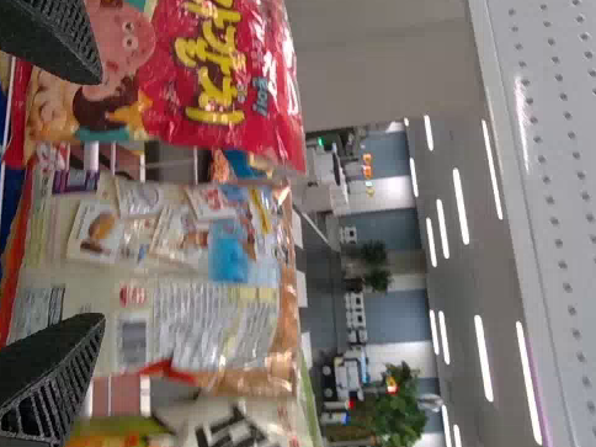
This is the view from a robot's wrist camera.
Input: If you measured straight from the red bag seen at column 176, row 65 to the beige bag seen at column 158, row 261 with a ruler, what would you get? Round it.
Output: 6 inches.
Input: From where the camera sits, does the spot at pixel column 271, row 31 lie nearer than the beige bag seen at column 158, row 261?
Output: No.
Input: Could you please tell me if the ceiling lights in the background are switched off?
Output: No, they are on.
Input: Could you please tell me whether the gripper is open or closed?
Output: The gripper is open.
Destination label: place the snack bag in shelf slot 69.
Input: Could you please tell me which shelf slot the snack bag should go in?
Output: Slot 69
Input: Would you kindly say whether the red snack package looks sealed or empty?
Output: The red snack package looks sealed and full.
